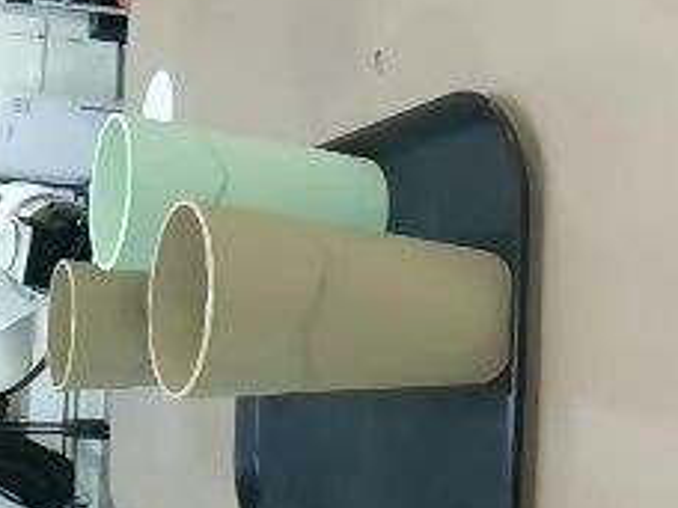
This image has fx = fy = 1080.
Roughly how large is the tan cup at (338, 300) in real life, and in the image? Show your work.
Actual span ≈ 16.8 cm
Edge pixels: (150, 300), (512, 300)
Span in the image = 512 - 150 = 362 px
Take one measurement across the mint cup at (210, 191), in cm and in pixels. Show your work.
Actual span ≈ 17.0 cm
Edge pixels: (90, 191), (388, 191)
Span in the image = 388 - 90 = 298 px
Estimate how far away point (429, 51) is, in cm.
57.6
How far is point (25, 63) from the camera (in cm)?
428.2
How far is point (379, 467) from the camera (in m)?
0.61
